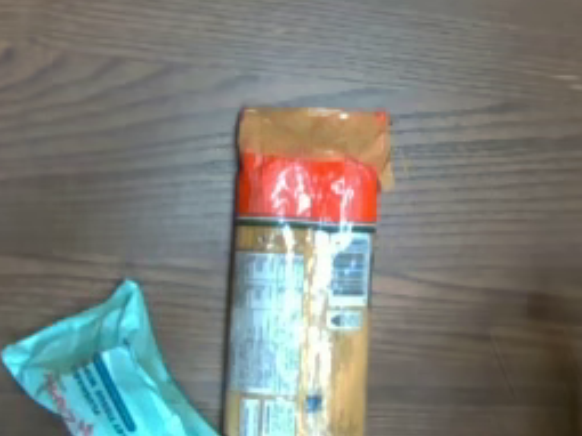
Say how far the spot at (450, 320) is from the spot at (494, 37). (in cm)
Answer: 19.9 cm
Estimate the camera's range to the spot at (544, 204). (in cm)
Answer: 50.8 cm
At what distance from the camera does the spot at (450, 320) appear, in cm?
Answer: 49.5 cm
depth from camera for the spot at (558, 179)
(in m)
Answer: 0.510 m
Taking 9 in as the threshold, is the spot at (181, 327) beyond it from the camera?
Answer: yes
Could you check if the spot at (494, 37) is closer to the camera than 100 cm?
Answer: yes
